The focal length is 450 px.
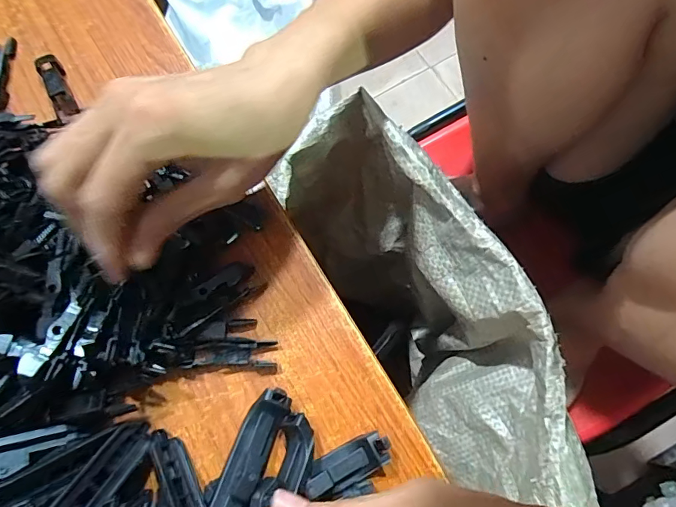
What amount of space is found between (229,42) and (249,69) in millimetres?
921

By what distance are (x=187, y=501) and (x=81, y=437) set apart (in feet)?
0.20

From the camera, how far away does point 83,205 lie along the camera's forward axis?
0.17 m

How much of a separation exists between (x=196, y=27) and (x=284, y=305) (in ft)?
3.10

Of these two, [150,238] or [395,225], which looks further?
[395,225]

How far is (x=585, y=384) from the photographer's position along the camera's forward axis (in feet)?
1.34

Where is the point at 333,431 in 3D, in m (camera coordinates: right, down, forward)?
(-0.002, 0.092, 0.234)

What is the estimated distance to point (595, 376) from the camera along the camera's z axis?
408 millimetres

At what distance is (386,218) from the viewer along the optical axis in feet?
1.44

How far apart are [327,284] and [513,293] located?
0.12m

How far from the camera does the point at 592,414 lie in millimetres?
406

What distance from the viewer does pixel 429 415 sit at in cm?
37.4

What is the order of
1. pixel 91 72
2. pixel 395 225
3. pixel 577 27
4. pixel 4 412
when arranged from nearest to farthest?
pixel 577 27, pixel 4 412, pixel 91 72, pixel 395 225

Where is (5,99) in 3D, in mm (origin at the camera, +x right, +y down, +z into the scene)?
(-222, -102, 301)

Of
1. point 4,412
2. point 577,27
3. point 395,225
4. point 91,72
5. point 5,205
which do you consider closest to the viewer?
point 577,27

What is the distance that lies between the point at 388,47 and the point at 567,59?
0.422ft

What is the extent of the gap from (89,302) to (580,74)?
25.1 cm

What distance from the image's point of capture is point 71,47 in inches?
12.20

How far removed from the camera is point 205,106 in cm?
17.6

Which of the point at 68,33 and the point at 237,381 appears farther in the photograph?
the point at 68,33

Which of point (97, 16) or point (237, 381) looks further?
point (97, 16)

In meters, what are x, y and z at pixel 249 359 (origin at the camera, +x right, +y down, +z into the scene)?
(-0.048, 0.057, 0.244)

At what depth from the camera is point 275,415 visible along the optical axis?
8.96 inches
